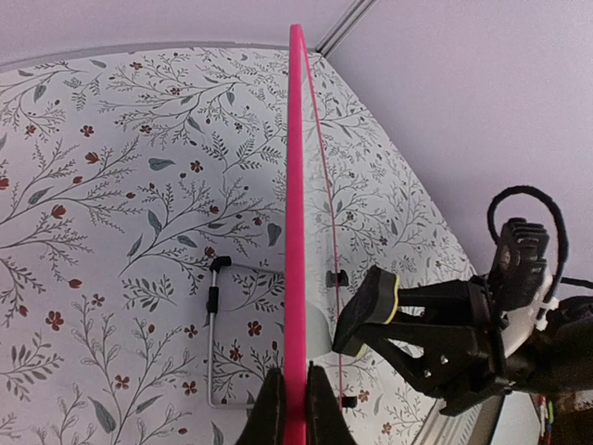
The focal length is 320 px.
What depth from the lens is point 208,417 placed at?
0.244m

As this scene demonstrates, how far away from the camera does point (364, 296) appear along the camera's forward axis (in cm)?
19.5

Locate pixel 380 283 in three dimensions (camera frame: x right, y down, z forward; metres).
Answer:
(0.055, 0.041, 0.193)

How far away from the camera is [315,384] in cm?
7.9

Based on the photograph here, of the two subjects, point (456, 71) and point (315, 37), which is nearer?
point (456, 71)

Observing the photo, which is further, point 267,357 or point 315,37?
point 315,37

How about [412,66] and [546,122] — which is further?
[412,66]

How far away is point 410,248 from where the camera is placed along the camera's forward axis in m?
0.536

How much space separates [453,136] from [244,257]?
1.848 ft

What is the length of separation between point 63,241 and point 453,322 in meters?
0.344

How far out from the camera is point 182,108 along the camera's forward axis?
1.296 ft

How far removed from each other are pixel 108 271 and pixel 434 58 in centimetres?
73.0

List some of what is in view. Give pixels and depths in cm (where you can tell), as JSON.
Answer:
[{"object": "metal wire stand", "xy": [213, 299]}, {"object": "pink strip", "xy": [296, 232], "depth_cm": 10.2}]

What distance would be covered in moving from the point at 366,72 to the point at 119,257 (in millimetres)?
706

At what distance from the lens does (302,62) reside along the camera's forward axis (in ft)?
0.561

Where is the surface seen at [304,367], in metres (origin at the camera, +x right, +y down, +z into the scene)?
(0.003, 0.042, 0.082)

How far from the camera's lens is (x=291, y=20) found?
0.592 meters

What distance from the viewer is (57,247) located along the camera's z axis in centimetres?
23.6
